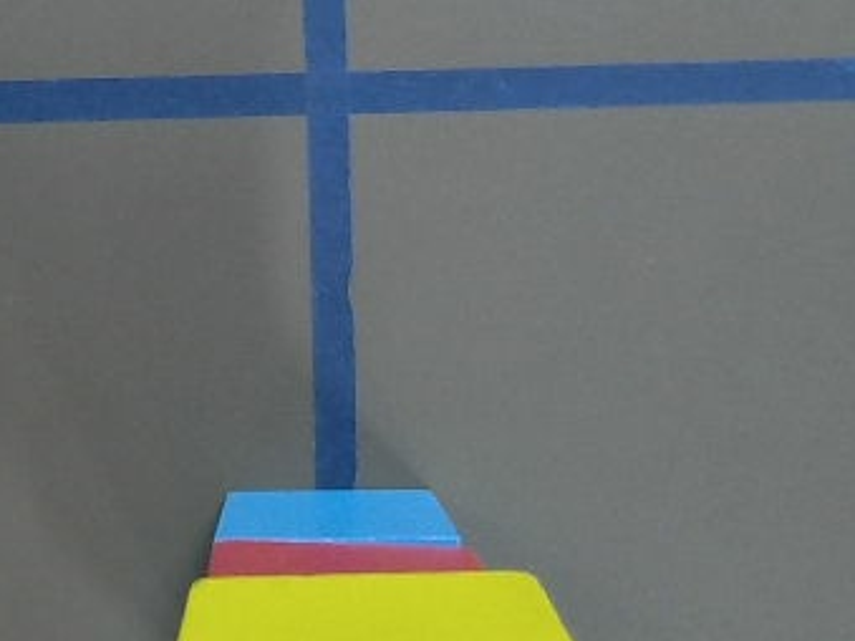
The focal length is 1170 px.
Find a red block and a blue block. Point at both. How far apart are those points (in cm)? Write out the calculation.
Red block: pixel (230, 556), depth ≈ 22.5 cm
Blue block: pixel (399, 518), depth ≈ 24.6 cm
Gap in the image plane ≈ 3.4 cm
Depth gap = 24.6 - 22.5 = 2.1 cm
Distance = sqrt(gap in the image plane^2 + depth gap^2) = sqrt(3.4^2 + 2.1^2) = 4.0 cm
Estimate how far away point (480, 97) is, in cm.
27.6
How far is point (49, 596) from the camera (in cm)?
27.4
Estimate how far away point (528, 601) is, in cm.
17.0
